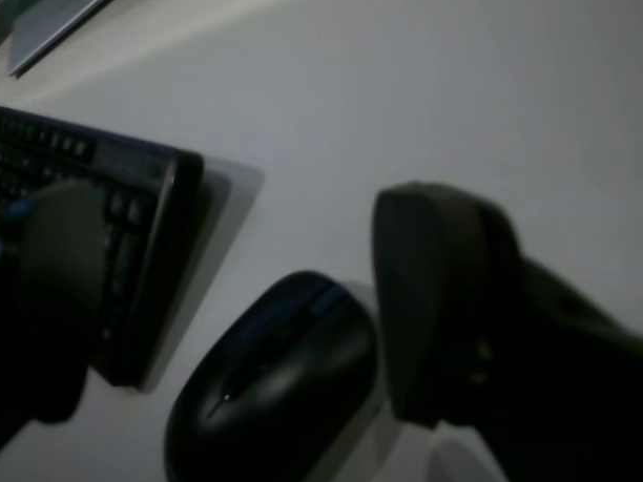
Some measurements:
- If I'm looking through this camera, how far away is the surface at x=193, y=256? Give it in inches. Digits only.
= 11.9
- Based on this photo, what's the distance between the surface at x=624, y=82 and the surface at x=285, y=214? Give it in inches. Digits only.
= 5.6
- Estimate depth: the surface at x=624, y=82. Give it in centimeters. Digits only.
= 19.9
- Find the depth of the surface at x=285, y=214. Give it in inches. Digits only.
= 10.7
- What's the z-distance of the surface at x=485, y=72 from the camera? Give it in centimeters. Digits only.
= 23.3
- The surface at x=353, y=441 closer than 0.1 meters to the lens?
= No
